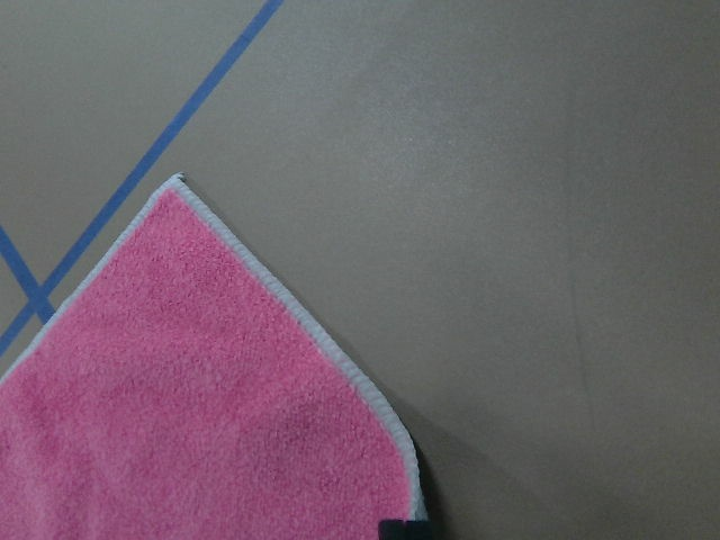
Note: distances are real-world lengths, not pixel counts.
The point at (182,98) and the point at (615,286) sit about 240 mm from each other.
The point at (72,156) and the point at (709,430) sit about 343 mm from each other.
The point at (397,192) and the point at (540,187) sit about 57 mm from each other.
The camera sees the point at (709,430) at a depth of 157 mm.
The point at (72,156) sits 315 mm from the camera.
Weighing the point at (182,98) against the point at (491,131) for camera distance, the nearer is the point at (491,131).
